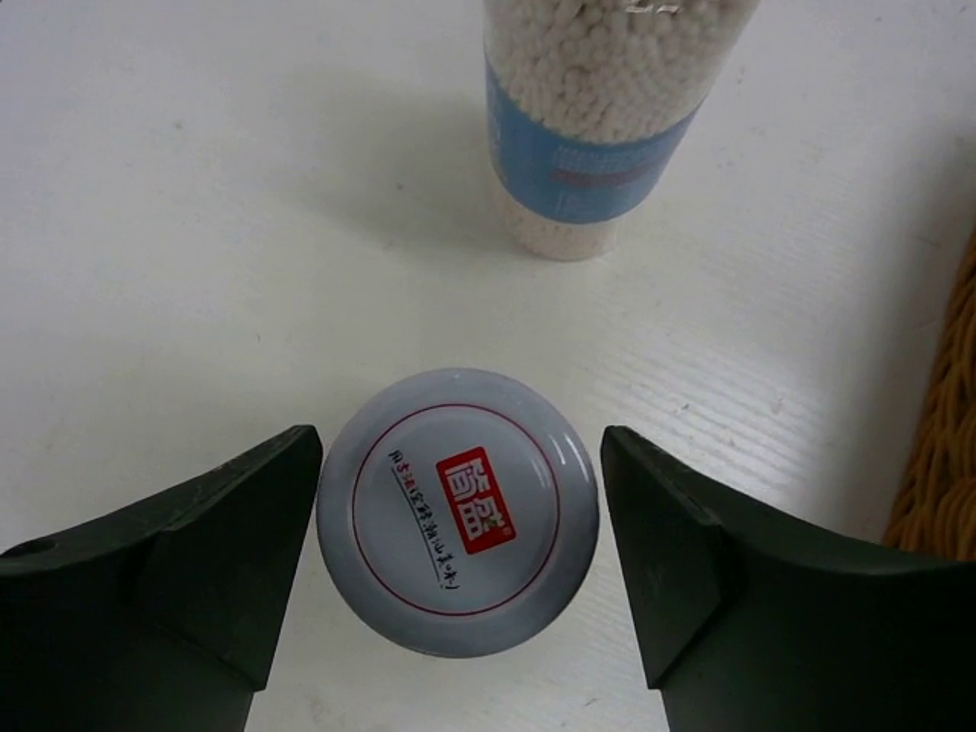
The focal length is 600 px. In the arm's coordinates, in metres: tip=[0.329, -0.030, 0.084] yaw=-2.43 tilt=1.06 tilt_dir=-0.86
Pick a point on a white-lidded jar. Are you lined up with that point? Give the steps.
White-lidded jar: at (455, 526)
Spot straight below the gripper: (457, 440)
Error right in the picture ~ 0.000 m
Error up in the picture ~ -0.020 m
Picture right, in the arm's axes = (cos(yaw), sin(yaw)) = (cos(-2.43), sin(-2.43)) = (-0.757, -0.653)
Picture up, in the arm's axes = (-sin(yaw), cos(yaw)) = (0.653, -0.757)
Move = error right * picture right + error up * picture up = 0.000 * (-0.757, -0.653) + (-0.020) * (0.653, -0.757) = (-0.013, 0.015) m
Goal = tip + move = (0.329, -0.030) + (-0.013, 0.015) = (0.316, -0.015) m
Distance to move = sqrt((-0.013)**2 + 0.015**2) = 0.01985 m
Lined up (within 0.02 m)? 0.01985 < 0.02, so yes
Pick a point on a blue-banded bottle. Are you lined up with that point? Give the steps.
Blue-banded bottle: at (603, 128)
Spot straight below the gripper: (457, 440)
Error right in the picture ~ 0.034 m
Error up in the picture ~ 0.070 m
Picture right, in the arm's axes = (cos(yaw), sin(yaw)) = (cos(-2.43), sin(-2.43)) = (-0.757, -0.653)
Picture up, in the arm's axes = (-sin(yaw), cos(yaw)) = (0.653, -0.757)
Move = error right * picture right + error up * picture up = 0.034 * (-0.757, -0.653) + 0.070 * (0.653, -0.757) = (0.020, -0.075) m
Goal = tip + move = (0.329, -0.030) + (0.020, -0.075) = (0.349, -0.105) m
Distance to move = sqrt(0.020**2 + (-0.075)**2) = 0.078 m
Lined up (within 0.02 m)? 0.078 >= 0.02, so no
